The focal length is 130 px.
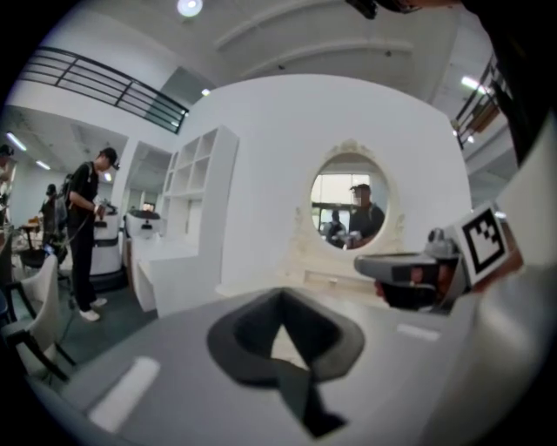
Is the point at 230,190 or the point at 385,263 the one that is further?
the point at 230,190

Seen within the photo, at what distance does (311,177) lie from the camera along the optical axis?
75.0 centimetres

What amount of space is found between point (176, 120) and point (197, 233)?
114.13 inches

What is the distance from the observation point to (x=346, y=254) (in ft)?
2.09

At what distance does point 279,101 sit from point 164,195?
5.329ft

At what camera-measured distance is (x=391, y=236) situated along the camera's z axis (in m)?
0.55

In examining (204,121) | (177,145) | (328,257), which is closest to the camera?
(328,257)

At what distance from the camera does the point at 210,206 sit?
37.65 inches

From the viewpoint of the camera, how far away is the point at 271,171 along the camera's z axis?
92.2cm

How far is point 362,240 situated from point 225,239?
1017mm

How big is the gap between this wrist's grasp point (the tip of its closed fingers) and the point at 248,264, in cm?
90.5

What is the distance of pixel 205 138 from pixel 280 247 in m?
1.25

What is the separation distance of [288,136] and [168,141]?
2768 millimetres

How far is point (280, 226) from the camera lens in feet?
2.77

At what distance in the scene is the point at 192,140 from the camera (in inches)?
44.13

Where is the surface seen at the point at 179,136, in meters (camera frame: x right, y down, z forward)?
(-2.092, -1.846, 2.070)

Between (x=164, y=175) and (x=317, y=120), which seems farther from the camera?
(x=164, y=175)

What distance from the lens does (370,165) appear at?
63.3 cm

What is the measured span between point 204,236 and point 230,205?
0.34 meters

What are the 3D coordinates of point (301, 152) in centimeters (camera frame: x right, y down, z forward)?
(15.4, -49.2, 82.7)

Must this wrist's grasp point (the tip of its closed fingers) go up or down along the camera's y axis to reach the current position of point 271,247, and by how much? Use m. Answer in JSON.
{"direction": "down", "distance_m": 0.107}

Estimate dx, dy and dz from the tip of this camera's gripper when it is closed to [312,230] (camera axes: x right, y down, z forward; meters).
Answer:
(0.178, -0.016, 0.617)

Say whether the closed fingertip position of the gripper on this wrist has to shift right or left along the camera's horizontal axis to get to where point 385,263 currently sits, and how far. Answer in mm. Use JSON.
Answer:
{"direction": "right", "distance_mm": 114}

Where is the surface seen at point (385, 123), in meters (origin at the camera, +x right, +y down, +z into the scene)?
(0.691, -0.651, 0.582)

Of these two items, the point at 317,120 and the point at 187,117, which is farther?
the point at 187,117

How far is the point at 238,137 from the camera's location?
1.13 m

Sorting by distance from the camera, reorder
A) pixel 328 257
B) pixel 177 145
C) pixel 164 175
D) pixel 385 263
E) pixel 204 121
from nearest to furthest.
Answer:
1. pixel 385 263
2. pixel 328 257
3. pixel 204 121
4. pixel 177 145
5. pixel 164 175
